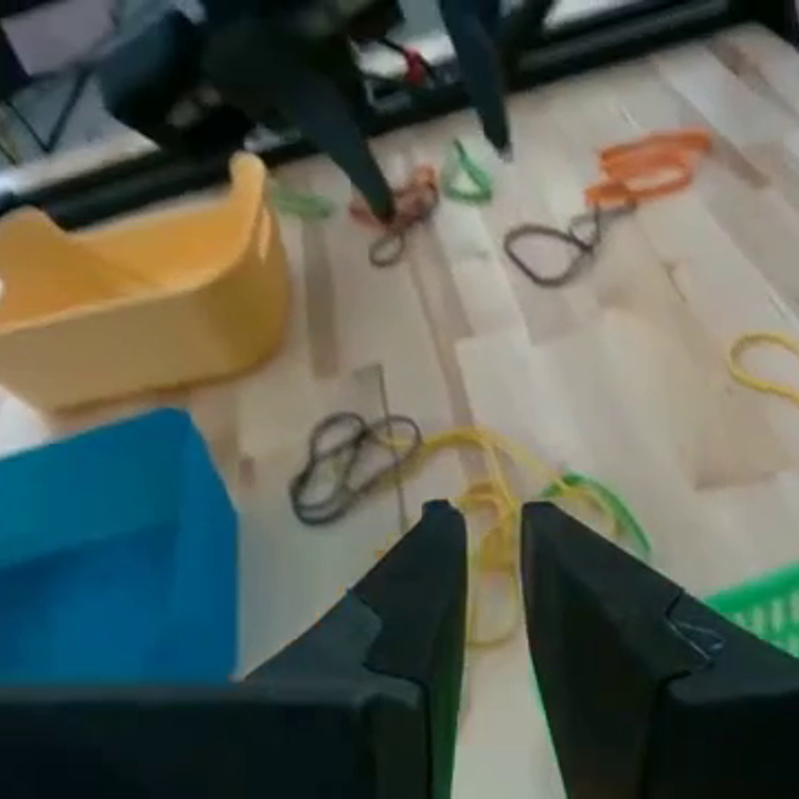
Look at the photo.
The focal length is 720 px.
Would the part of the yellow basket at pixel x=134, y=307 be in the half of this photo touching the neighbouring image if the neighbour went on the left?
Yes
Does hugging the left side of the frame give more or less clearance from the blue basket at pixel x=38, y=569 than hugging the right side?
Less
